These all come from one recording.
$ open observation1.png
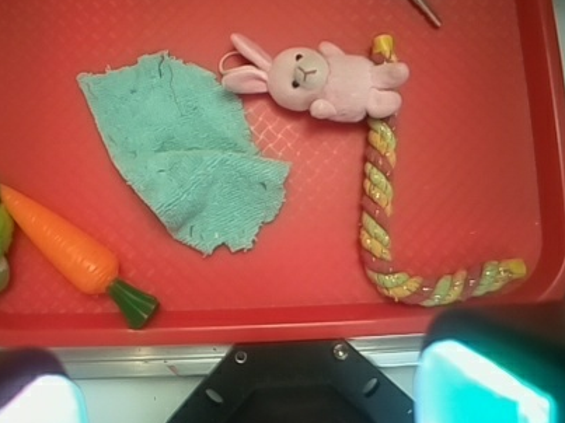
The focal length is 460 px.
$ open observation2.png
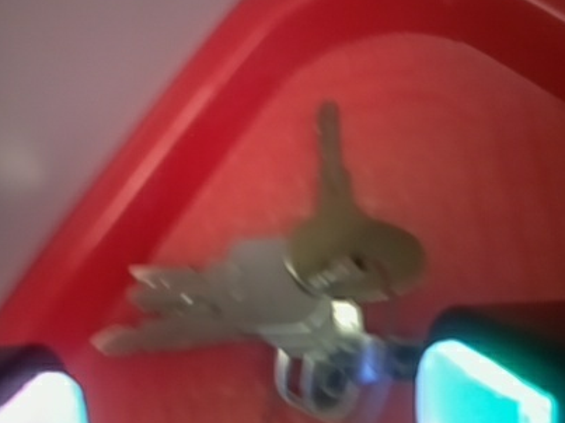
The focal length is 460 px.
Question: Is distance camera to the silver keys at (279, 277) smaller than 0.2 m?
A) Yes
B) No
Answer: A

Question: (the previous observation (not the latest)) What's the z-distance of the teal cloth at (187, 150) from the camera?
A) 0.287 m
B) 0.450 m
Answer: A

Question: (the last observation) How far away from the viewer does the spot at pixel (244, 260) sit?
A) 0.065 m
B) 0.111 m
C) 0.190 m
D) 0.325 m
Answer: B

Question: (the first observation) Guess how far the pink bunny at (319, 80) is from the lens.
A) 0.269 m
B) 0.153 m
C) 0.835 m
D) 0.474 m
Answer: A

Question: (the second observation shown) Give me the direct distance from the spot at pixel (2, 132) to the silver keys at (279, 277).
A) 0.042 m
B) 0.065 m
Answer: B

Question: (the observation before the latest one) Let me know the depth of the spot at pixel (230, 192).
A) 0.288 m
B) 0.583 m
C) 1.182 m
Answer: A

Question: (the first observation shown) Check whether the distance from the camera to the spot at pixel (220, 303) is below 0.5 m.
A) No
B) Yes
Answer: B

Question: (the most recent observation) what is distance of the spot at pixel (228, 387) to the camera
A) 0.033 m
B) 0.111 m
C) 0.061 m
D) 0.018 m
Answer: B

